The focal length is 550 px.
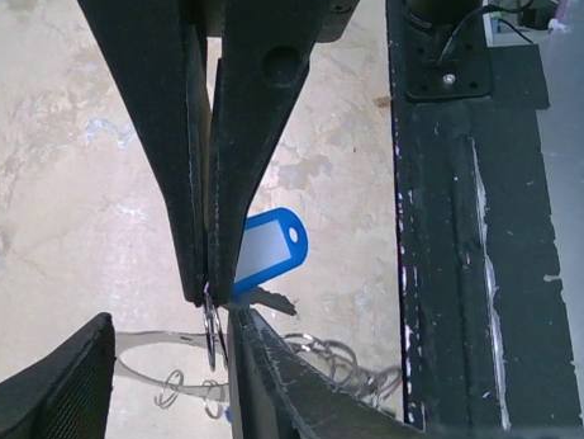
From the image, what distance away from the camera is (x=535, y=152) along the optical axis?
472 mm

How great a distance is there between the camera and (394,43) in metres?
0.528

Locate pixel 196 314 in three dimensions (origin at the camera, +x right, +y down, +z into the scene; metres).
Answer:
(-0.079, 0.078, 0.441)

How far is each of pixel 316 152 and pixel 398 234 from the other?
0.334ft

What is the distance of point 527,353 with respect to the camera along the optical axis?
0.412 meters

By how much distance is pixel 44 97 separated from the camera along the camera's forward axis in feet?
1.767

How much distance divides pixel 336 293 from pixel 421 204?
0.333 feet

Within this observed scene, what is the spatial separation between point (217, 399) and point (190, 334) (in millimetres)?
56

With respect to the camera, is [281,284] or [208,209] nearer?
[208,209]

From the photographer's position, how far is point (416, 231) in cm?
45.7

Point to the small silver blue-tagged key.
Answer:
(271,251)

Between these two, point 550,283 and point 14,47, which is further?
point 14,47

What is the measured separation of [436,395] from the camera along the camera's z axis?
1.337 ft

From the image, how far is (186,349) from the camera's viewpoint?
16.95 inches

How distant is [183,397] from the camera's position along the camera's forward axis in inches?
16.37

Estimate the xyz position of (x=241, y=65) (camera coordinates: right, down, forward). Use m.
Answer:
(-0.010, -0.029, 0.104)

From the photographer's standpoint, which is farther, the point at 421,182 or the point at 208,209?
the point at 421,182

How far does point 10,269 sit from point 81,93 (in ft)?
0.638
